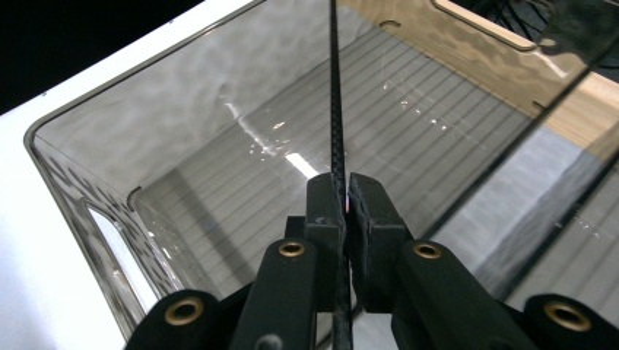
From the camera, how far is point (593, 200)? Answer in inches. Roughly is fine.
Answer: 7
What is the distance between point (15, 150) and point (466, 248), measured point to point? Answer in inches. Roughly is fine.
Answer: 13
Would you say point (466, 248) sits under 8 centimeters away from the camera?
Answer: no
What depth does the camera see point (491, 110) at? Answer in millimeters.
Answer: 220
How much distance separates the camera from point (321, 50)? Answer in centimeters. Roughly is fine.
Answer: 25
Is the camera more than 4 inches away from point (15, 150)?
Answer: yes
